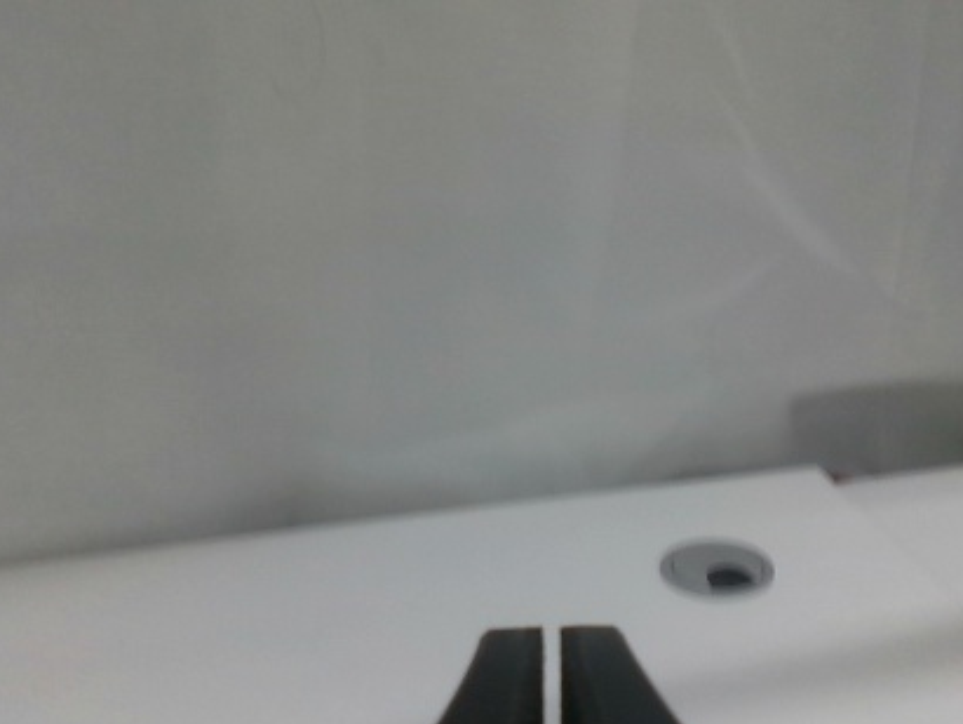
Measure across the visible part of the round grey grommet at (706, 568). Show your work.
Physical size ~ 5.7 cm
Edge pixels: (661, 568), (773, 568)
Size in the image = 773 - 661 = 112 px
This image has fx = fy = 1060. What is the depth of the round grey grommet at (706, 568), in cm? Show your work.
Depth = focal length * physical size / size in the image = 1060 * 5.7 / 112 = 53.9 cm
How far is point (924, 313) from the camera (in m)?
0.69
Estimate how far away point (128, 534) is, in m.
0.58
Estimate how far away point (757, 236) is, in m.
0.63
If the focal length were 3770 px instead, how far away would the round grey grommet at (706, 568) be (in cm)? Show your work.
Depth = focal length * physical size / size in the image = 3770 * 5.7 / 112 = 191.9 cm
